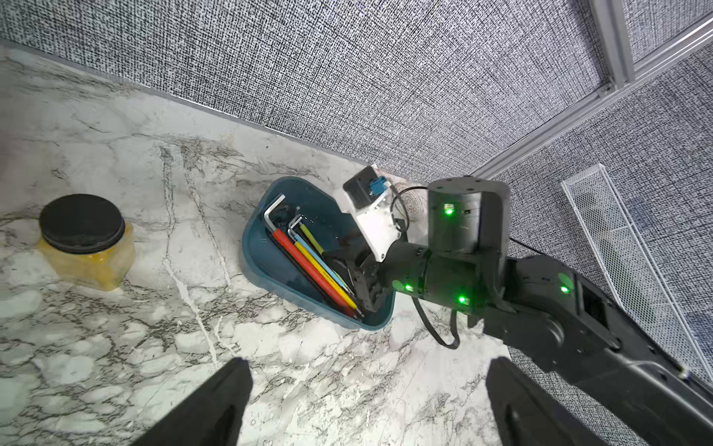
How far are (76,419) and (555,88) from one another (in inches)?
35.92

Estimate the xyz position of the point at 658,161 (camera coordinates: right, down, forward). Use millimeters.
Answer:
(638, -135, 539)

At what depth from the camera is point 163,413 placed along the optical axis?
0.243 metres

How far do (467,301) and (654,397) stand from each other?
13.7 cm

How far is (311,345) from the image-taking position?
35.6 centimetres

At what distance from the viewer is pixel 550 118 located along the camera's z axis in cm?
67.4

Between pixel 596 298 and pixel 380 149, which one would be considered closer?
pixel 596 298

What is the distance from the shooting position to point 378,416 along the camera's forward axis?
378mm

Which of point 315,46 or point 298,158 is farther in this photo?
point 298,158

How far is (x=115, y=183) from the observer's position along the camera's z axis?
28.9 centimetres

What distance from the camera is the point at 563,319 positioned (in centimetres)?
18.1

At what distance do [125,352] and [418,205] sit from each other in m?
0.597

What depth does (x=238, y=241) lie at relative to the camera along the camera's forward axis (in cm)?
35.0

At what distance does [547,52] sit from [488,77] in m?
0.115

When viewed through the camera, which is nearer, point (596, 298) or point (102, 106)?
point (596, 298)

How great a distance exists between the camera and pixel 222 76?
15.35 inches

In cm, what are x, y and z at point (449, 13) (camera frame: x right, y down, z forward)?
(13.5, -31.7, 39.5)
